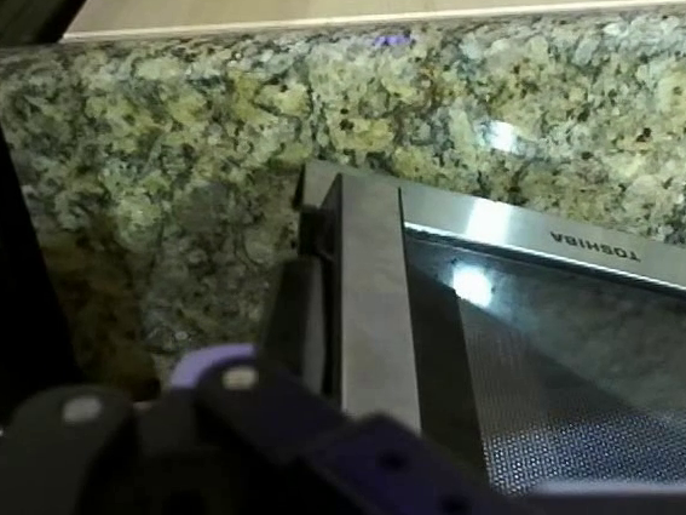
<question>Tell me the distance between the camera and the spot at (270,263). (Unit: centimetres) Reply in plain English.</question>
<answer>The camera is 50.4 centimeters from the spot at (270,263).</answer>
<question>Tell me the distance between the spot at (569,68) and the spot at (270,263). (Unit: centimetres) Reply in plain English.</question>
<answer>approx 19.5 centimeters</answer>
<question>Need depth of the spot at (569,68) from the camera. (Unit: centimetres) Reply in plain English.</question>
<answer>About 43.9 centimeters from the camera.</answer>
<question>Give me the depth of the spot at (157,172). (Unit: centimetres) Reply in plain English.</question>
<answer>Estimated at 47.1 centimeters.</answer>
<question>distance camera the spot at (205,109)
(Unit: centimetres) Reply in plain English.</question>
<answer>Roughly 45.1 centimeters.</answer>
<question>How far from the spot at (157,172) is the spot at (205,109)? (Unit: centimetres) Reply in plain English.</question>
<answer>My estimate is 4.5 centimeters.</answer>
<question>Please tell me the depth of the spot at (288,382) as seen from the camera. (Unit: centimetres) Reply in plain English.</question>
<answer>Around 11.6 centimeters.</answer>
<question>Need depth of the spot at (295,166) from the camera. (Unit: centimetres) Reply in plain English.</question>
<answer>About 46.8 centimeters from the camera.</answer>
